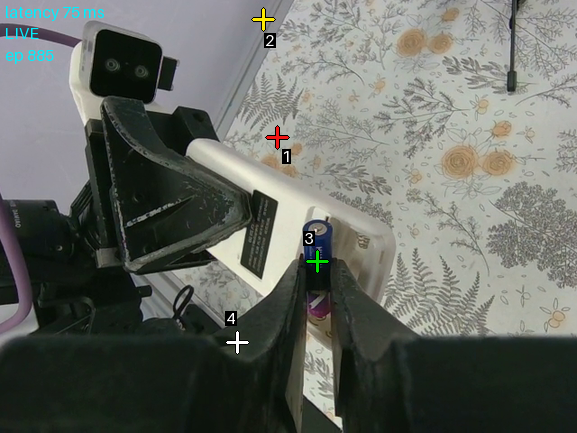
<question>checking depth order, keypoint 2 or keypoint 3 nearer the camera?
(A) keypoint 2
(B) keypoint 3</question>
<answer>(B) keypoint 3</answer>
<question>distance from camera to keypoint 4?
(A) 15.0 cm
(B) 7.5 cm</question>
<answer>(B) 7.5 cm</answer>
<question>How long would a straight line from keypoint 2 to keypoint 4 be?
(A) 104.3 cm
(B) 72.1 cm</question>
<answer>(B) 72.1 cm</answer>
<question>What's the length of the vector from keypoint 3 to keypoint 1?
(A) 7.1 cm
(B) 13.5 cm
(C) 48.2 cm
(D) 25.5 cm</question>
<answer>(C) 48.2 cm</answer>
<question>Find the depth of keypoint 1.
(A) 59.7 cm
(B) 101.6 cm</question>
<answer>(A) 59.7 cm</answer>
